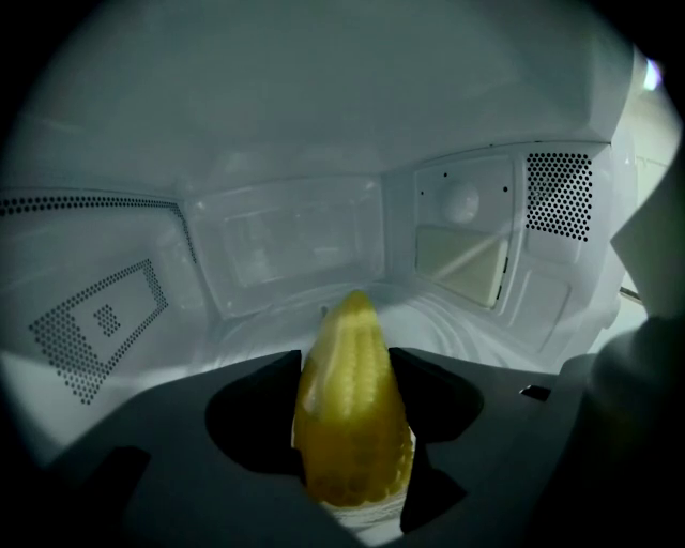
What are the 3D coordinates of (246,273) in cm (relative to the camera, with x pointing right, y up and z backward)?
(-14.4, 0.0, -21.7)

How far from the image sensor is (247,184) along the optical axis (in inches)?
7.17

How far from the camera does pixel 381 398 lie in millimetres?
66

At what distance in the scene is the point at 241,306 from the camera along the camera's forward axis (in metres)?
0.22

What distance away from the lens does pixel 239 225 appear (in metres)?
0.20

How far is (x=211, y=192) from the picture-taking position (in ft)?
0.54

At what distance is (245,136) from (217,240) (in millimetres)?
142

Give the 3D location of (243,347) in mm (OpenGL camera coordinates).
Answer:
(-114, -83, -155)

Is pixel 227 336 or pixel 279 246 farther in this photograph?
pixel 279 246

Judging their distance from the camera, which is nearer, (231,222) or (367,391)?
(367,391)

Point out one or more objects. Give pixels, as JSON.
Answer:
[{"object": "corn", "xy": [353, 428]}]

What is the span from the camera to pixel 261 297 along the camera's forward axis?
231 millimetres

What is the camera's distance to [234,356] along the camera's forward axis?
142 mm

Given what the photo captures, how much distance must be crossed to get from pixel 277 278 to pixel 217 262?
9.1 centimetres

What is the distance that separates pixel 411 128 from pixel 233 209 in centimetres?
23.6

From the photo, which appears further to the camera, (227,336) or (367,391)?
(227,336)

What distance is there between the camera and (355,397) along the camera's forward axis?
2.57 inches

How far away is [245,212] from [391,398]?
25.0 centimetres
